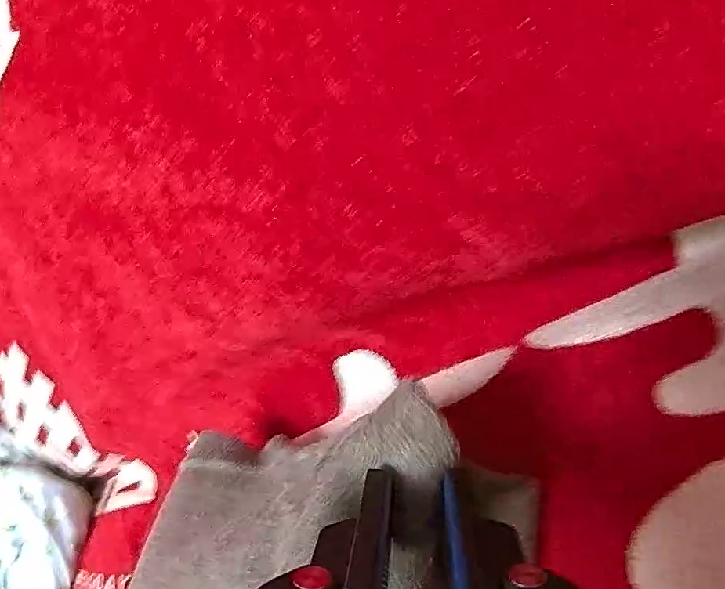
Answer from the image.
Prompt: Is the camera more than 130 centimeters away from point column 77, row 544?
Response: No.

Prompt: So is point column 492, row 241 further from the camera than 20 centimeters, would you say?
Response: No.

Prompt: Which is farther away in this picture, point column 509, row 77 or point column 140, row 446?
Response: Point column 140, row 446.

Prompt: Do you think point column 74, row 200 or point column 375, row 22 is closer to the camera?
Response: Point column 375, row 22.

